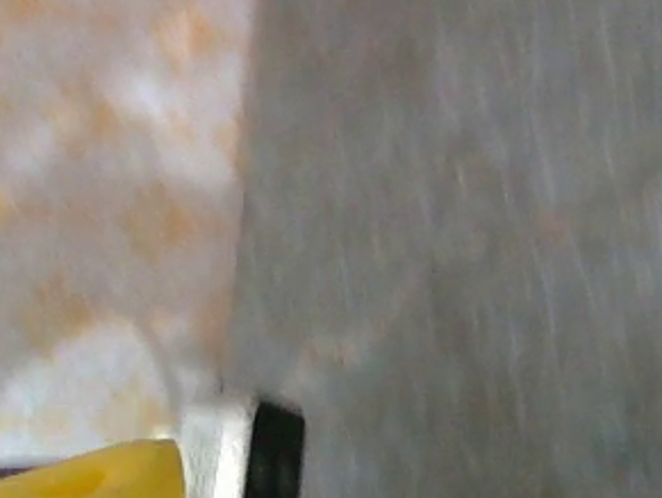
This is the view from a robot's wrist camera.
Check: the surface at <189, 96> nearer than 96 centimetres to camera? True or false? true
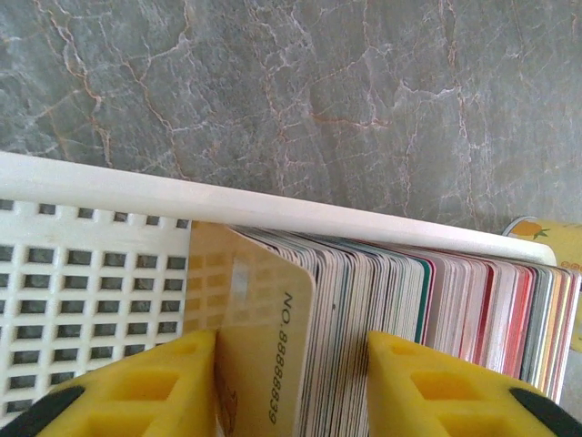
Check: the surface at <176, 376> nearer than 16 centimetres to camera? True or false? true
